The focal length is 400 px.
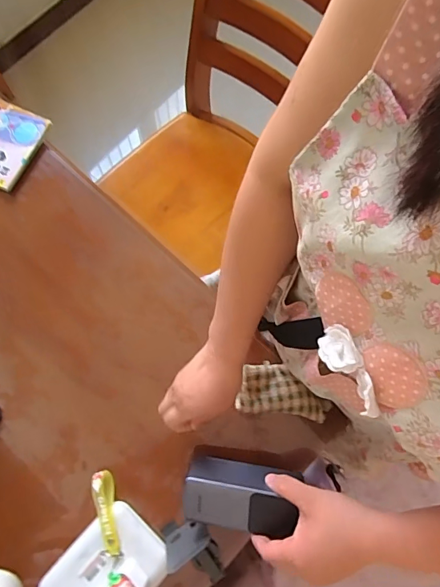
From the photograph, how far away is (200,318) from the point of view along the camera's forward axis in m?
0.564

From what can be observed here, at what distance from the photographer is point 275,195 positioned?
358 mm

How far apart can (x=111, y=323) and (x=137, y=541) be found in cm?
27.6

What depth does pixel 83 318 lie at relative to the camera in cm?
56.7

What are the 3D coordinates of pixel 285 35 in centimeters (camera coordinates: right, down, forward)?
(12.2, -49.4, 78.5)

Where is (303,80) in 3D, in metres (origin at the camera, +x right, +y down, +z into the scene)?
(0.058, -0.150, 0.289)

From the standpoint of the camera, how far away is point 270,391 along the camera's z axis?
1.732 feet

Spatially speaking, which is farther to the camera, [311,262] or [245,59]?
[245,59]

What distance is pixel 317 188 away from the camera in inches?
10.39

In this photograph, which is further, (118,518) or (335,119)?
(118,518)

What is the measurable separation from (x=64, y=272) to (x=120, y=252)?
9.1cm

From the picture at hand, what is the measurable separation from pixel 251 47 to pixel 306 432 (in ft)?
2.500

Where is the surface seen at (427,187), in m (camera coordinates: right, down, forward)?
(0.093, -0.048, 0.189)

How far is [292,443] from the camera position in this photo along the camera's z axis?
2.137ft

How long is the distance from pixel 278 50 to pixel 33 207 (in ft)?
1.857

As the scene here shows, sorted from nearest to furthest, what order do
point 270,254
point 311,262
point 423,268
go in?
point 423,268 < point 311,262 < point 270,254

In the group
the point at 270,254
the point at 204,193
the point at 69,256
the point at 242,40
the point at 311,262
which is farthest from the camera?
the point at 204,193

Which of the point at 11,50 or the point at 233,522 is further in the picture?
the point at 11,50

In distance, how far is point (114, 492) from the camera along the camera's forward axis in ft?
1.649

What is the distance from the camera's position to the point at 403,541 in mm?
362

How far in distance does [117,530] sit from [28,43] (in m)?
1.962

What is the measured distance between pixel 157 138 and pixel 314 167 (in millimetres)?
840

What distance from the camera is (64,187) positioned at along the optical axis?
0.623 m
